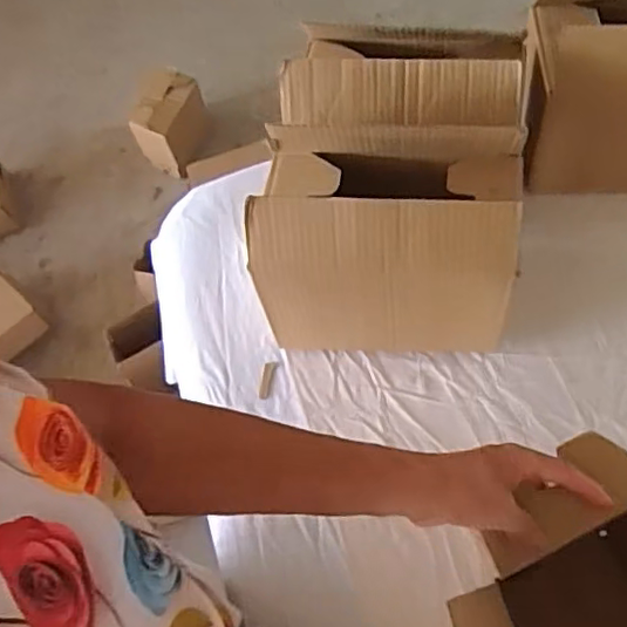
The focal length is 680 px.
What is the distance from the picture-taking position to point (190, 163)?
159.4cm

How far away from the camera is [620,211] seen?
0.75 meters

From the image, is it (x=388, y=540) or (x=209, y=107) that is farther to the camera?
(x=209, y=107)

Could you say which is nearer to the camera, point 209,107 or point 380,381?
point 380,381

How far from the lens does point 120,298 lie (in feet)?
5.32

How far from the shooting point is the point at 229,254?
0.79 m

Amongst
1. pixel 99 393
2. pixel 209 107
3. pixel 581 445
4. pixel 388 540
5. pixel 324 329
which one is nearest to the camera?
pixel 99 393

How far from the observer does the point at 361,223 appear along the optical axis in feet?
1.81

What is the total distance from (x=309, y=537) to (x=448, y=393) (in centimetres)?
19.5

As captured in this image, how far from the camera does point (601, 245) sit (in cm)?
73.3

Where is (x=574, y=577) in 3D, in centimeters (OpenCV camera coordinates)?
(23.4, 23.6, 59.0)

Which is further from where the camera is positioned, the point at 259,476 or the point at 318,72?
the point at 318,72

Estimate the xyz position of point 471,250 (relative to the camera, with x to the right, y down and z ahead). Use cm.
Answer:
(12.9, -5.2, 54.0)

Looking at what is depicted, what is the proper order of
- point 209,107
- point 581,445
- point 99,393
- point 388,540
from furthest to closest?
point 209,107, point 388,540, point 581,445, point 99,393

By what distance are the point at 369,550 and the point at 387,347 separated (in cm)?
19.9

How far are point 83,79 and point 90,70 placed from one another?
0.103ft

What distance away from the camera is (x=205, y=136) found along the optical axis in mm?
1686

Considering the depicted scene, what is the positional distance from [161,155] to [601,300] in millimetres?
1158

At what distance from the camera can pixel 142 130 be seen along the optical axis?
1570mm

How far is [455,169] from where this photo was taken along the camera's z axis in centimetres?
62.1

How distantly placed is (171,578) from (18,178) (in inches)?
62.75

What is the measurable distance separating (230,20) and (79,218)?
0.78 metres

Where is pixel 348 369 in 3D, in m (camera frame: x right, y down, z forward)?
(0.039, 0.058, 0.716)
